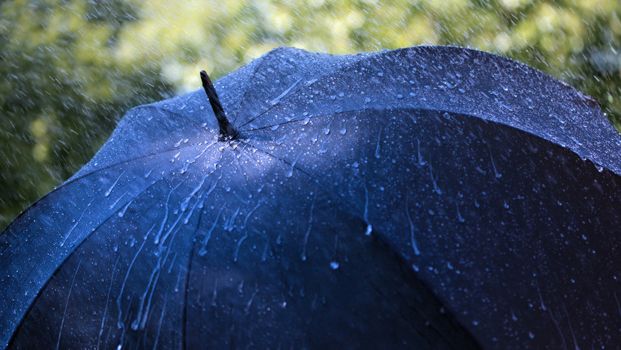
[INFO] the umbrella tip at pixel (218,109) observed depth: 23.3in.
